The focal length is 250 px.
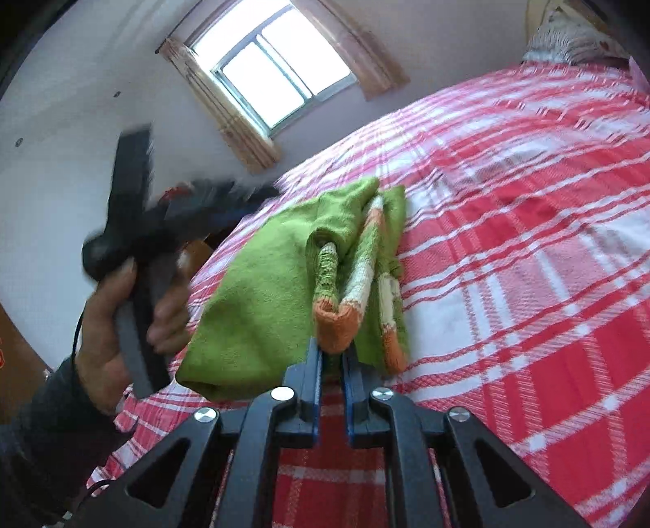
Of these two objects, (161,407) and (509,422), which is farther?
(161,407)

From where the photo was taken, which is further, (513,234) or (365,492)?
(513,234)

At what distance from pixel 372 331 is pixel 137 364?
0.608 feet

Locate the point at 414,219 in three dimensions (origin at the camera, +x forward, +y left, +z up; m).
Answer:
(0.241, -0.090, 0.045)

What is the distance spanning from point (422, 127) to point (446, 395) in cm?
56.6

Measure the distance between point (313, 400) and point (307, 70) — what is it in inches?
89.68

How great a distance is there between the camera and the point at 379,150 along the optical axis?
53.0 centimetres

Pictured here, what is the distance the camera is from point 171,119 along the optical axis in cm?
190.2

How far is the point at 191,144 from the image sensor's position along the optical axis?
2081 mm

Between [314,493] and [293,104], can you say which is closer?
[314,493]

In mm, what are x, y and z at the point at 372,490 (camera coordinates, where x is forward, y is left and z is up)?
(80, -22, -105)

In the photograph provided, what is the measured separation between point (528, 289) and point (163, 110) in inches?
117.01

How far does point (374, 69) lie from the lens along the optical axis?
1.369m

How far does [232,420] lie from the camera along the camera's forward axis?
0.217ft

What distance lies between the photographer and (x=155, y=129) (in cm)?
196.2

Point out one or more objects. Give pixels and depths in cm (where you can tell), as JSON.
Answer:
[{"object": "garment", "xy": [260, 291]}, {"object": "orange cuff", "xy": [336, 325], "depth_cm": 9.8}]

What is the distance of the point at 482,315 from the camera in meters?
0.120

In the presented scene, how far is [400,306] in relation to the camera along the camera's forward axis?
0.510 ft
